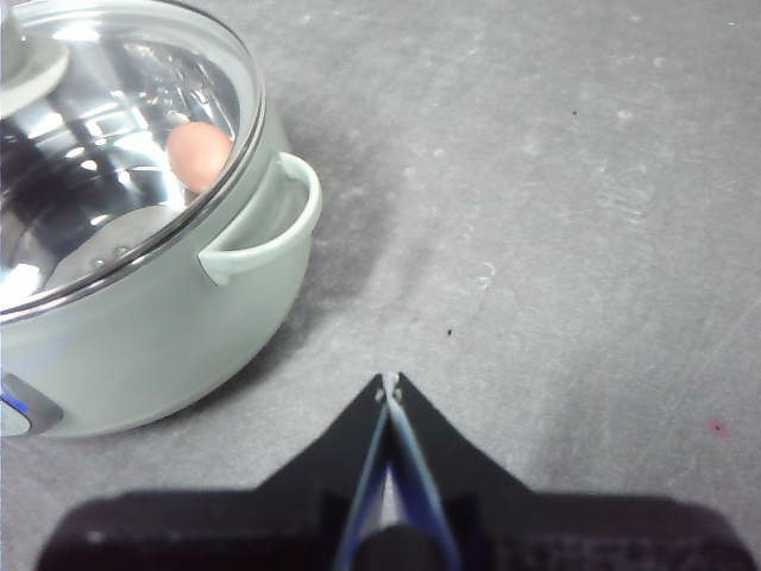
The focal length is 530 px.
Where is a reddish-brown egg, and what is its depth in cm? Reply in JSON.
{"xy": [200, 154], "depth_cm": 34.3}
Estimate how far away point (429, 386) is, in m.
0.33
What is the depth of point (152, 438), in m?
0.32
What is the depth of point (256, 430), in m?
0.32
